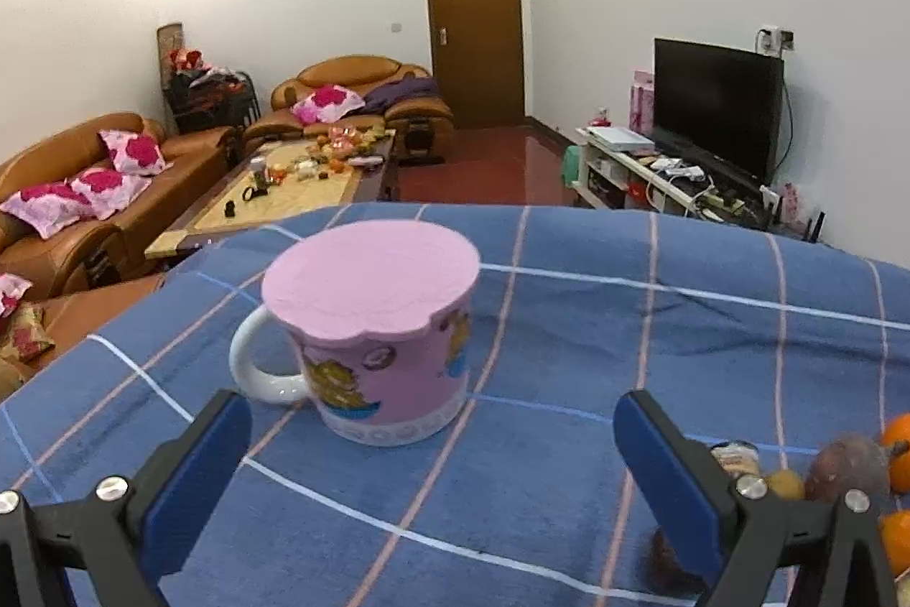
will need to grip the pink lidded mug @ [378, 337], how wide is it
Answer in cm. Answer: 8.5 cm
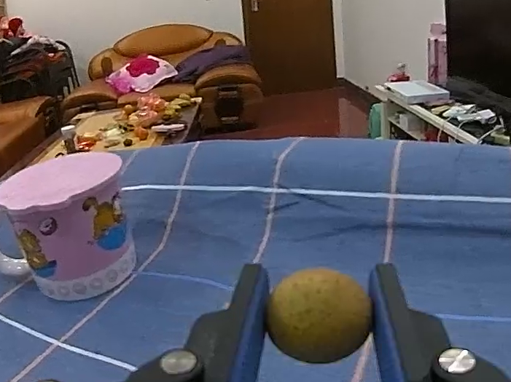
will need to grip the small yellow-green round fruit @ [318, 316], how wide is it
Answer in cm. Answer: 2.6 cm
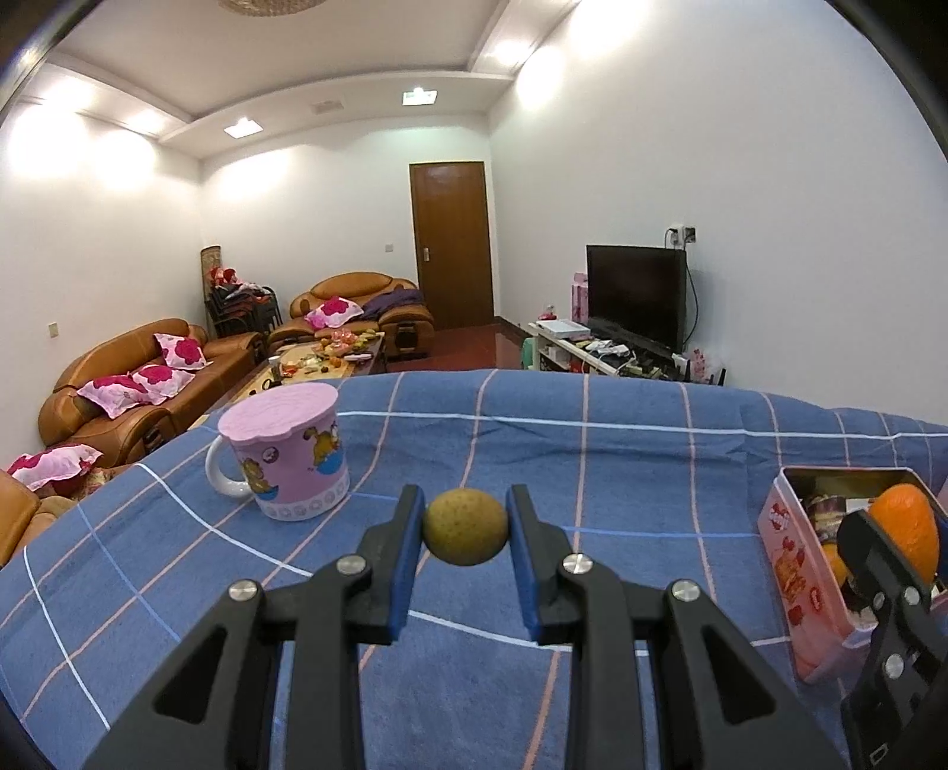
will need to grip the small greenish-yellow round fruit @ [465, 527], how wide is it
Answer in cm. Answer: 2.6 cm
